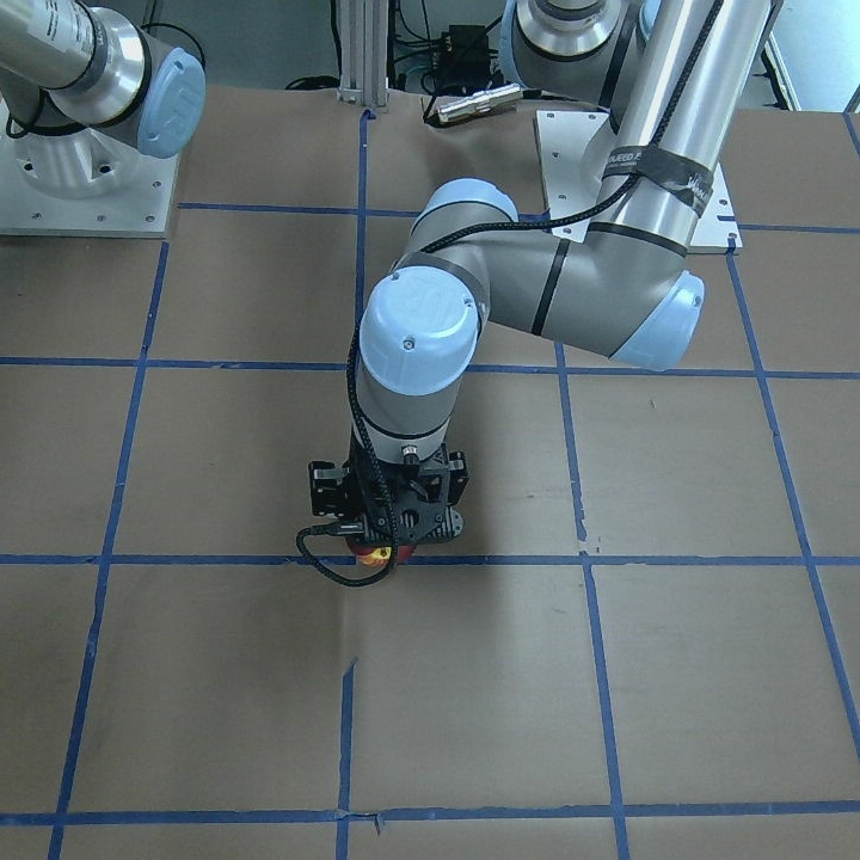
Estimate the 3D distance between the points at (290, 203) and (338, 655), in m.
0.603
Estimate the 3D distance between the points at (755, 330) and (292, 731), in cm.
71.8
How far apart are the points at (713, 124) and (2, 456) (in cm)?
76.6
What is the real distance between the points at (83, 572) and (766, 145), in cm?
107.0
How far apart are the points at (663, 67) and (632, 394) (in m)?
0.451
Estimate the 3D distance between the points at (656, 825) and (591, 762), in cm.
7.5
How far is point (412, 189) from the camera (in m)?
1.113
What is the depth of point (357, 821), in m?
0.731
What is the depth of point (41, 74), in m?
0.769
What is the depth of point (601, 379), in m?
0.982
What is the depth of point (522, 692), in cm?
79.6
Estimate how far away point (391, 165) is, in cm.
114.2
